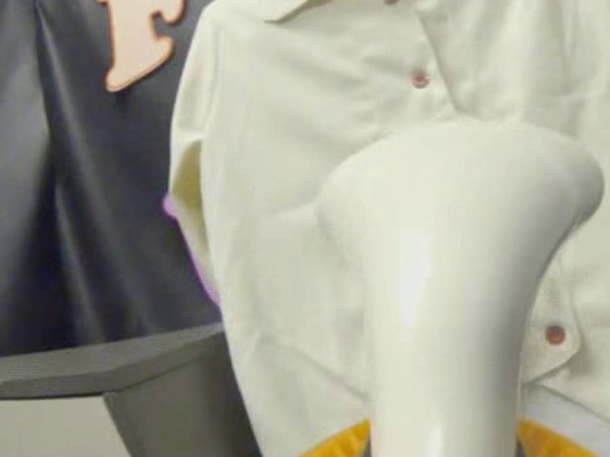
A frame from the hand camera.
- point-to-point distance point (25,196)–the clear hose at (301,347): Not in the image
- viewer distance to point (556,379): 31.9 centimetres
- estimated depth of the cream garment steamer at (453,284): 11.9 centimetres
- 3D dist point (57,22) to point (261,142): 89.6 centimetres
